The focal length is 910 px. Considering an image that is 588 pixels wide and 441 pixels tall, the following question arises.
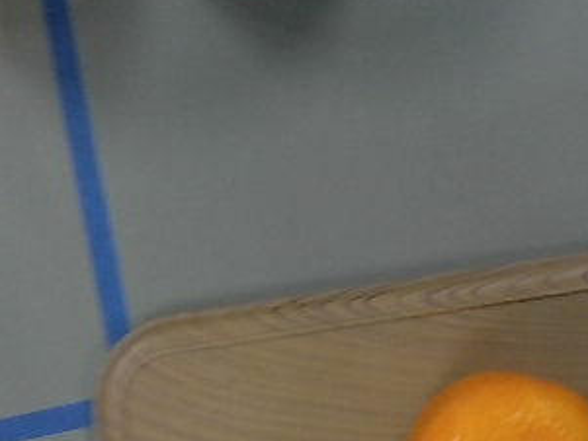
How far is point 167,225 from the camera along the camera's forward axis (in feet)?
1.14

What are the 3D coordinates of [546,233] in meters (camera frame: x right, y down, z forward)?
(0.094, 0.004, 0.335)

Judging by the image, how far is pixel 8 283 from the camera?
349 millimetres

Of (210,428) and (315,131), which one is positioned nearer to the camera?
(210,428)

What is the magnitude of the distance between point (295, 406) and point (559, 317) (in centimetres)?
9.9

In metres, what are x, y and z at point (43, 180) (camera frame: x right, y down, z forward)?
(-0.094, -0.014, 0.355)

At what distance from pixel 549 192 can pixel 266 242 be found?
10.8cm

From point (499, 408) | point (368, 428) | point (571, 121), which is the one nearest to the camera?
point (499, 408)

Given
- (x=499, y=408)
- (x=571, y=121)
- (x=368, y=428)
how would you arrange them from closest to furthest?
(x=499, y=408), (x=368, y=428), (x=571, y=121)

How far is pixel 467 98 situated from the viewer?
34.7 centimetres

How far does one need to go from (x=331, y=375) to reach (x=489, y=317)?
6.0cm

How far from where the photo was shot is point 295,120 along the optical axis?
0.35m

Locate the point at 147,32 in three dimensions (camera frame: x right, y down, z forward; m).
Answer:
(-0.055, -0.071, 0.361)

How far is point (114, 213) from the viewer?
35.0cm

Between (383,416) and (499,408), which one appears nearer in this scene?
(499,408)

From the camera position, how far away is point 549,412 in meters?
0.27

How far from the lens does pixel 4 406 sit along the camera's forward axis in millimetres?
341

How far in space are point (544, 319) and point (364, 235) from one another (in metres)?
0.07

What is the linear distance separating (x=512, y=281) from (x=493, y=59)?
0.283 feet

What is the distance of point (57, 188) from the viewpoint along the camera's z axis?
13.93 inches

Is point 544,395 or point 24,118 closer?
point 544,395

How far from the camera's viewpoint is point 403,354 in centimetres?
31.9

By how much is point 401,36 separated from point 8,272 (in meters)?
0.17
